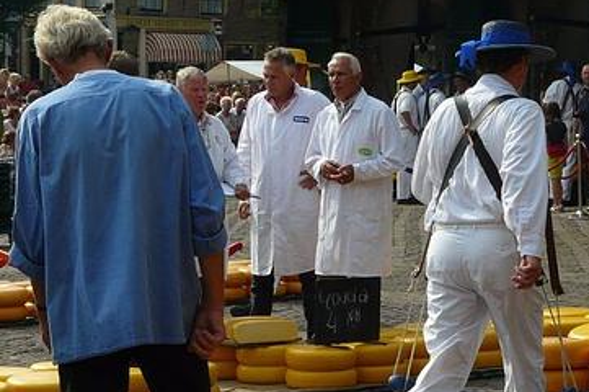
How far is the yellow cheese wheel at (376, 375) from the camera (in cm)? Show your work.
Endpoints: (356, 374), (392, 373)
Physical size: about 20.9 cm
Size in pixels = sqrt((392 - 356)^2 + (374 - 373)^2) = 36 px
Focal length: about 1750 px
Distance = focal length * physical size / size in pixels = 1750 * 20.9 / 36 = 1016.0 cm
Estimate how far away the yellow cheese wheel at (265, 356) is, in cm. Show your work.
Endpoints: (235, 355), (285, 355)
Physical size: about 29.0 cm
Size in pixels = 285 - 235 = 50 px
Distance = focal length * physical size / size in pixels = 1750 * 29.0 / 50 = 1015.0 cm
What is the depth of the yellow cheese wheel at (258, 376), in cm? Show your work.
Endpoints: (235, 374), (285, 376)
Physical size: about 28.7 cm
Size in pixels = sqrt((285 - 235)^2 + (376 - 374)^2) = 50 px
Distance = focal length * physical size / size in pixels = 1750 * 28.7 / 50 = 1004.5 cm
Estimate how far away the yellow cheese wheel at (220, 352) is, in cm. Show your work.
Endpoints: (209, 358), (235, 358)
Physical size: about 15.9 cm
Size in pixels = 235 - 209 = 26 px
Distance = focal length * physical size / size in pixels = 1750 * 15.9 / 26 = 1070.2 cm
